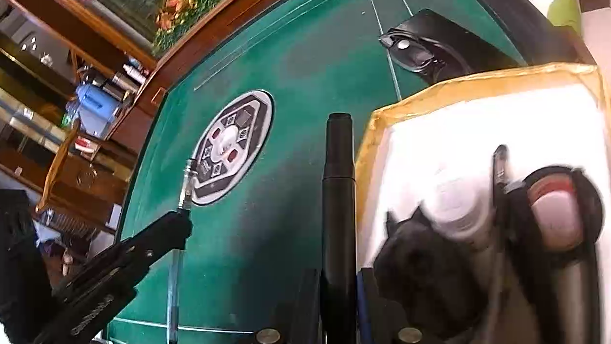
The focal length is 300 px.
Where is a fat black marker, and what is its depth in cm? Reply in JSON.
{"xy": [339, 212], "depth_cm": 12.5}
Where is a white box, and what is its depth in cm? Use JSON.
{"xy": [486, 114], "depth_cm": 18.9}
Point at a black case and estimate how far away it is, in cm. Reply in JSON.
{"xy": [460, 41], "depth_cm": 24.2}
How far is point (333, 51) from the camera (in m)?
0.371
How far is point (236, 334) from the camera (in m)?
0.265
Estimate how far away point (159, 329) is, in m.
0.342
